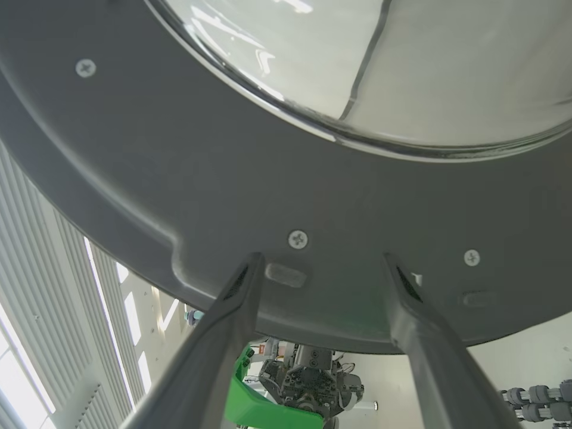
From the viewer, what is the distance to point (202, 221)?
127 mm

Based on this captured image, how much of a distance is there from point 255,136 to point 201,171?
2.9 centimetres

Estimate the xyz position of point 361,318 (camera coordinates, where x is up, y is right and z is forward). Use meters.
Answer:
(-0.044, 0.032, 0.117)

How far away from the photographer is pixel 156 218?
12.8cm

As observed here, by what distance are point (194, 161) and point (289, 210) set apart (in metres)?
0.046

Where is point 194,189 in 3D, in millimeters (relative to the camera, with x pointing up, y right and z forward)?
(10, -39, 130)

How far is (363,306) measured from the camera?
0.119 m

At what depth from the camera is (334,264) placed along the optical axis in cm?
12.3

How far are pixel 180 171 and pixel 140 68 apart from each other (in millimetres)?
52

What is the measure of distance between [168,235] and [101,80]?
0.074m

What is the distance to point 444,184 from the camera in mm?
136

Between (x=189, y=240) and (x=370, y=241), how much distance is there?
3.03 inches

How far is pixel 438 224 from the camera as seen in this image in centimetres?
12.7

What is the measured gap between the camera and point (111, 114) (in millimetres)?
131

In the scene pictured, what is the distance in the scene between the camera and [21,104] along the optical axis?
0.129 meters

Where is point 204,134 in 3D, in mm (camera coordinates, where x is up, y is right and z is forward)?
(35, -35, 135)

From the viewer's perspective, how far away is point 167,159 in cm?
13.1

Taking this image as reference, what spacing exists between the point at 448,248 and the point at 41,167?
0.571ft
